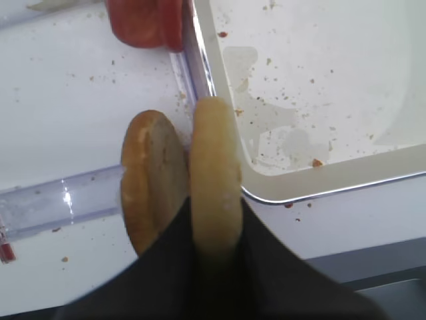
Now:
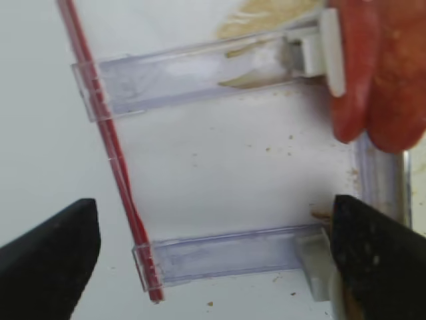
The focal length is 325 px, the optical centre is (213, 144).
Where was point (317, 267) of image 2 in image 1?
hidden
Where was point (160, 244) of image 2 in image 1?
out of view
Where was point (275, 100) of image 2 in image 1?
[88, 22]
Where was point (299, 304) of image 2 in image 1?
hidden
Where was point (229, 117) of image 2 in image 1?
[46, 44]
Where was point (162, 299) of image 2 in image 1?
[11, 257]
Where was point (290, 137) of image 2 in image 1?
[112, 63]
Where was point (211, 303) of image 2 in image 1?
[65, 259]
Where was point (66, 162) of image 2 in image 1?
out of view
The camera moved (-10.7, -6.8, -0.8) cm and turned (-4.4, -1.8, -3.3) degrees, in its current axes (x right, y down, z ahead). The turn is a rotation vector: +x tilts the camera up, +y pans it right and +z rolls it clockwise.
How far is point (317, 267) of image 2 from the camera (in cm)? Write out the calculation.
Same point in image 1: hidden, so can't triangulate
Estimated depth ≈ 20.4 cm
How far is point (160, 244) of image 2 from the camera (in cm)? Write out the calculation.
Same point in image 1: out of view, so can't triangulate
Estimated depth ≈ 25.1 cm
